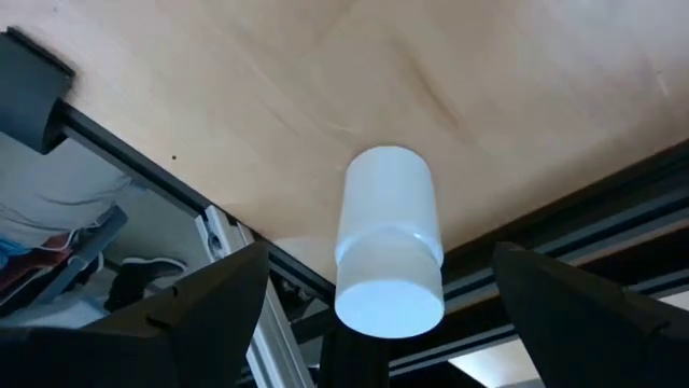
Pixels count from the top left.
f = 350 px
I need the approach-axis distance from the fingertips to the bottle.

1.5 cm

